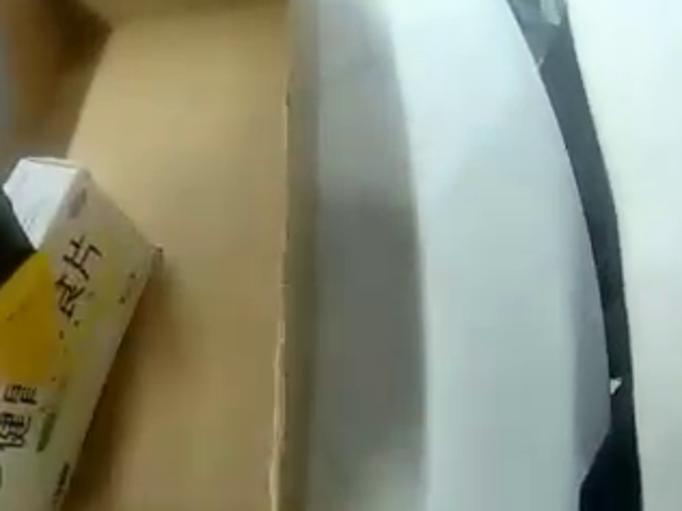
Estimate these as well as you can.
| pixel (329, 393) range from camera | 14.9 centimetres |
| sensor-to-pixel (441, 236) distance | 17.0 centimetres |
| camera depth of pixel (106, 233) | 13.1 centimetres |
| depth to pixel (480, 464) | 13.7 centimetres |
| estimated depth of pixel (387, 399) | 14.7 centimetres |
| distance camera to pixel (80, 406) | 13.4 centimetres |
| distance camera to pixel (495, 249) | 16.7 centimetres |
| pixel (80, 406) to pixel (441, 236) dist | 14.6 centimetres |
